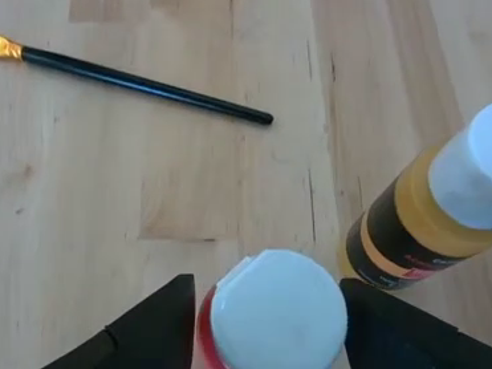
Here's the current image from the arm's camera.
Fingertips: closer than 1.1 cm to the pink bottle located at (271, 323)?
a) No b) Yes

a

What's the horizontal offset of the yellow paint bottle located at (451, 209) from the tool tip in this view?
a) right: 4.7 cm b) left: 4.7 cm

a

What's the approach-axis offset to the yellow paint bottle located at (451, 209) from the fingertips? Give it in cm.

0.9 cm

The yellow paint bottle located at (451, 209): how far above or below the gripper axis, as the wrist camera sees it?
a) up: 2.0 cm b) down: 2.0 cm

a

